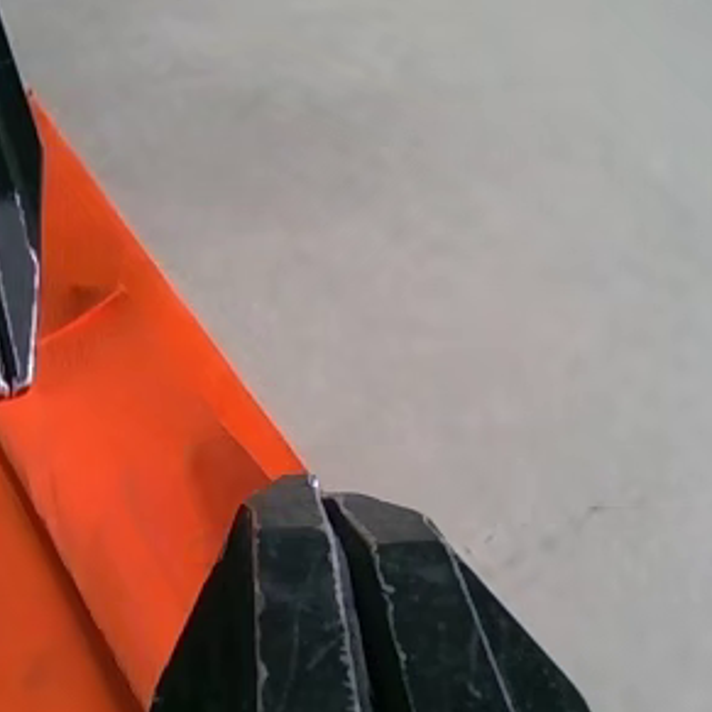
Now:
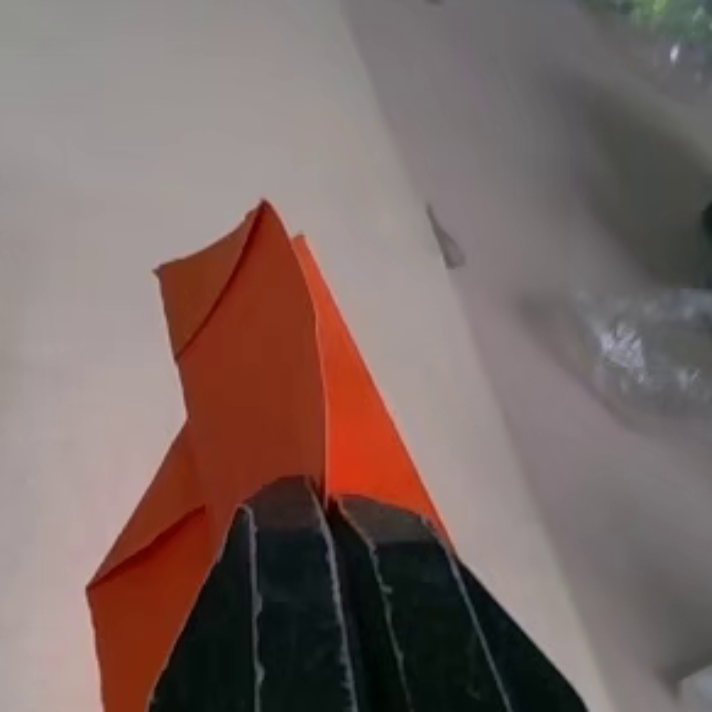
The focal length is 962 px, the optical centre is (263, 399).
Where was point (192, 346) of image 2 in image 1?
moved
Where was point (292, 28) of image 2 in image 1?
out of view
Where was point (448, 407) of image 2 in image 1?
out of view
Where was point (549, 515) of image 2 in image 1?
out of view
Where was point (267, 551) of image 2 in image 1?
on the gripper
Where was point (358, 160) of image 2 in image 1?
out of view
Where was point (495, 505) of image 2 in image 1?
out of view
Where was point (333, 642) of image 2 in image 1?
on the gripper
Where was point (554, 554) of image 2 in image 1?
out of view
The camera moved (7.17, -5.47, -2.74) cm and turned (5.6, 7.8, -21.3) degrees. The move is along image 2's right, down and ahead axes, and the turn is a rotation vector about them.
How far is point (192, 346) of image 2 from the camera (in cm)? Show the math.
Match in image 1: it moved, so can't triangulate
Depth by eye ≈ 14.6 cm
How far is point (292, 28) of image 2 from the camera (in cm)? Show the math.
Match in image 1: out of view, so can't triangulate
Depth by eye ≈ 48.9 cm
